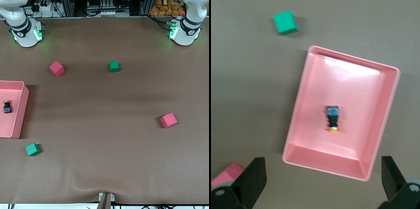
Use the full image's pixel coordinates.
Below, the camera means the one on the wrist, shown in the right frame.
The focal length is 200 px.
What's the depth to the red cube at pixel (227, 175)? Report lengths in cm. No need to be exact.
I'd estimate 57 centimeters.
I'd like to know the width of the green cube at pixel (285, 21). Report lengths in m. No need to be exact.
Around 0.06 meters across.
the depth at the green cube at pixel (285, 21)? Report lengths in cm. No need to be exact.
54 centimeters from the camera.
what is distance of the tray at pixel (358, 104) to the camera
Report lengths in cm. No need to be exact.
Roughly 62 centimeters from the viewpoint.
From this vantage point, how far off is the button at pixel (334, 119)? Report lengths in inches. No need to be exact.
About 23 inches from the camera.
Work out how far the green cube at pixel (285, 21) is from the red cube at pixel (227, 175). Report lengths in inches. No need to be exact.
Just about 19 inches.
